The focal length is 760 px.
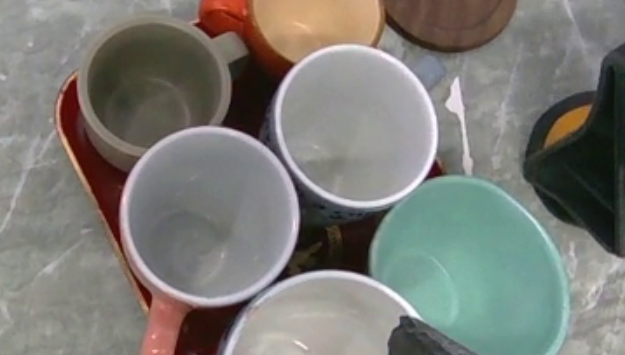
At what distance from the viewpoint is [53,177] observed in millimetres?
359

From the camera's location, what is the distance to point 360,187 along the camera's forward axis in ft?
1.091

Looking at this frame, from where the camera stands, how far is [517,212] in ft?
1.155

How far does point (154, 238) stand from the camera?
0.324 metres

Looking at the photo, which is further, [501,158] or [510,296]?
[501,158]

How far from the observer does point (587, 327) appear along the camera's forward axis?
0.418 m

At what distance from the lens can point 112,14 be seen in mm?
390

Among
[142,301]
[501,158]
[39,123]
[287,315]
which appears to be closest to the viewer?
[287,315]

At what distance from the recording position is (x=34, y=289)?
1.126 ft

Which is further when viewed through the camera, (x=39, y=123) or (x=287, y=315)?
(x=39, y=123)

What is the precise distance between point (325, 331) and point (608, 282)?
18.1 cm

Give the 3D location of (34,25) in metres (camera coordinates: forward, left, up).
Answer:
(0.377, 0.143, 0.078)

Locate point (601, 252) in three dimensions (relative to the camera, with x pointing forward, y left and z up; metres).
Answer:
(0.432, -0.155, -0.042)

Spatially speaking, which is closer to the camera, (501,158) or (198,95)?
(198,95)

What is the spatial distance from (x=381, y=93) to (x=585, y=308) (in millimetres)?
183

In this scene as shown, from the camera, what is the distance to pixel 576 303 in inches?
16.55

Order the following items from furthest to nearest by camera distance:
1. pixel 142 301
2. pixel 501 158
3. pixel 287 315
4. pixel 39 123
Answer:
pixel 501 158, pixel 39 123, pixel 142 301, pixel 287 315

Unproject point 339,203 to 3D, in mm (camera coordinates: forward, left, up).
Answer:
(297, -9, -11)

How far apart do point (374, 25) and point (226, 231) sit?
11.8cm

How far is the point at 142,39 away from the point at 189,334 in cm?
13.6

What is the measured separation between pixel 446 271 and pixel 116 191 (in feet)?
0.558

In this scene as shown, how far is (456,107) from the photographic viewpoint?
1.414ft

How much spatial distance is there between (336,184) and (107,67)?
4.55 inches
